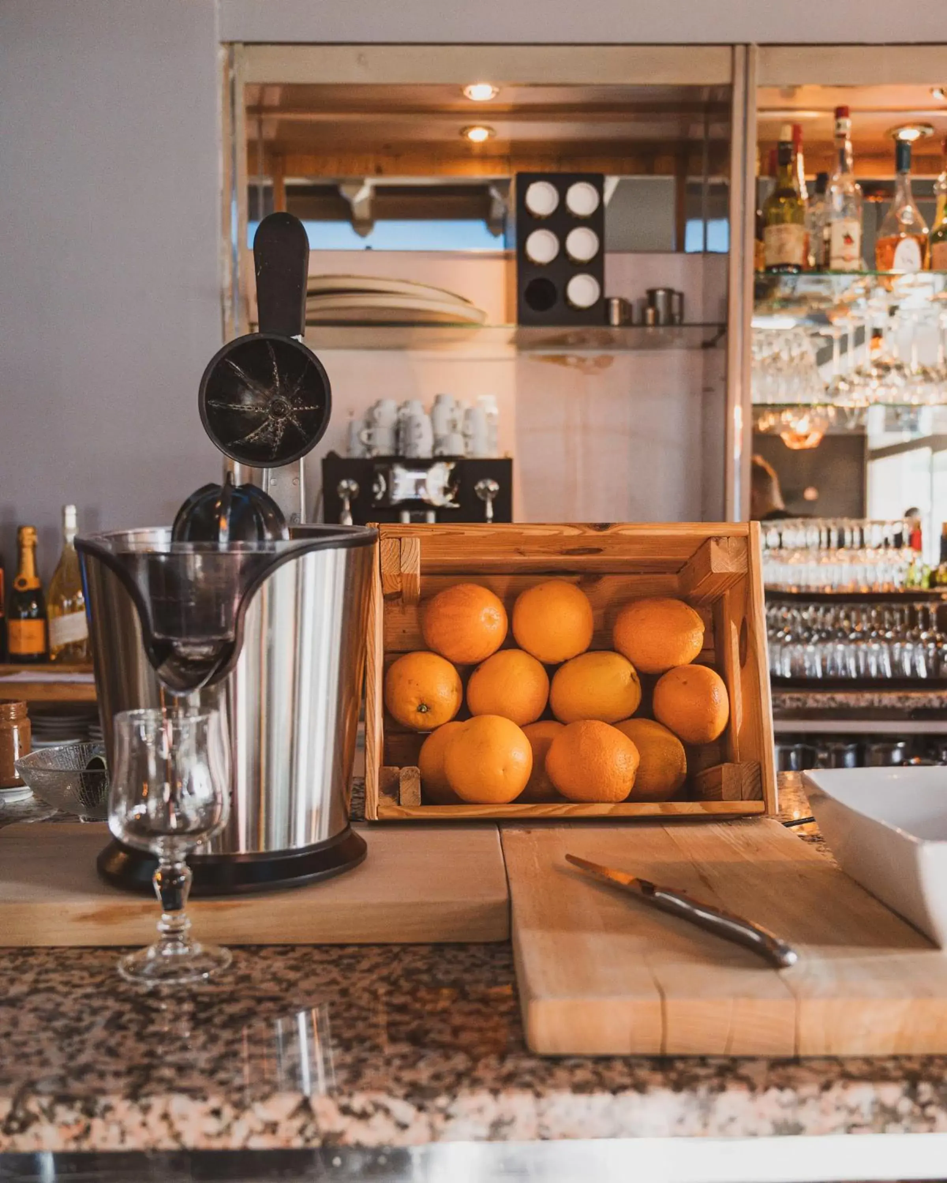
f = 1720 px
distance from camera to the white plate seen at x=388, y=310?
Around 3.13 metres
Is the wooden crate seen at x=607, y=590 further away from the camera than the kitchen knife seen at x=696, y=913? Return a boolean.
True
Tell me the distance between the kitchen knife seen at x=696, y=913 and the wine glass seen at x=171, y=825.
Around 0.38 metres
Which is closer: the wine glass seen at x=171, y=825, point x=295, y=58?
The wine glass seen at x=171, y=825
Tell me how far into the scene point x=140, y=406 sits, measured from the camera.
Around 3.06 metres
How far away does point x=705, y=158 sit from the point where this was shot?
Around 3.23 metres
